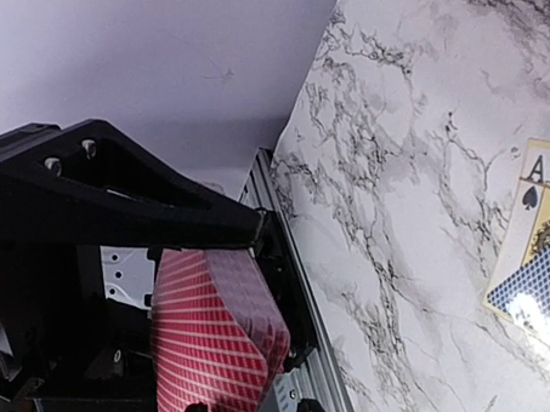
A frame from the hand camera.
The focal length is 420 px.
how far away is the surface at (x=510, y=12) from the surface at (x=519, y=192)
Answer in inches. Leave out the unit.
4.7
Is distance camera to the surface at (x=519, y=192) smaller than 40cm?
Yep.
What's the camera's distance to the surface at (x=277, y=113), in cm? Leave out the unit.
58.5
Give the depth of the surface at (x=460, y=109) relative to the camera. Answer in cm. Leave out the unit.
25.7
